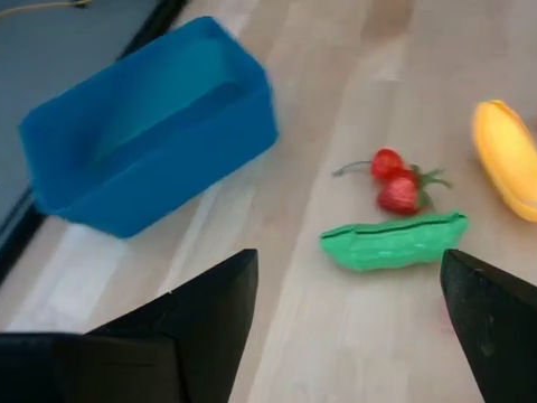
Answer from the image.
Query: i wonder if the green pea pod @ (396, 244) is wider than 4 centimetres
True or false?
Result: False
Query: What does the green pea pod @ (396, 244) measure lengthwise? Answer in centimetres.
Result: 8.3
Query: How far back from the lens is the green pea pod @ (396, 244)? Answer in centimetres.
Result: 22.3
